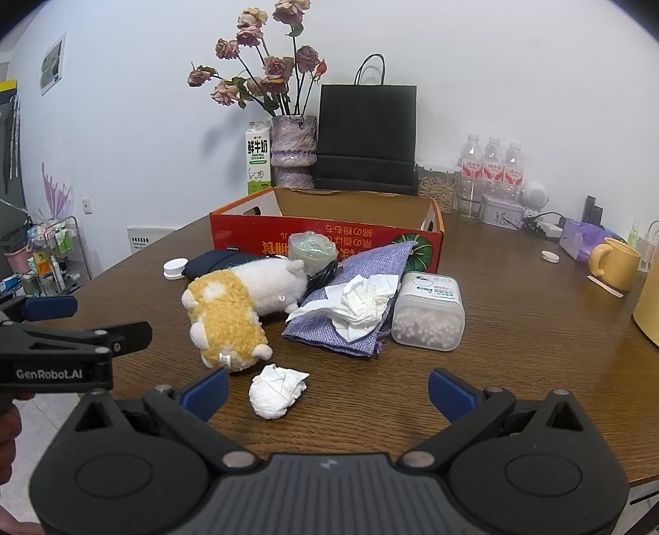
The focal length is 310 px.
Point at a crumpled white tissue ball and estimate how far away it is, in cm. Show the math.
Pixel: (277, 391)
Edge pixels: (250, 386), (297, 399)
Apparent span = sqrt((297 - 250)^2 + (399 - 386)^2) = 49 px
True span ≈ 3.5 cm
Depth = focal length * true span / apparent span = 310 * 3.5 / 49 = 22.1 cm
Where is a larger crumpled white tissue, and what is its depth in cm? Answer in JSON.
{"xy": [363, 300], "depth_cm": 26.6}
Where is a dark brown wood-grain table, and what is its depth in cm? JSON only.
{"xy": [515, 350], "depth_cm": 27.4}
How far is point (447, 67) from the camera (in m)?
0.63
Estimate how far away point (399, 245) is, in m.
0.31
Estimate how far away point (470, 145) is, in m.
0.70
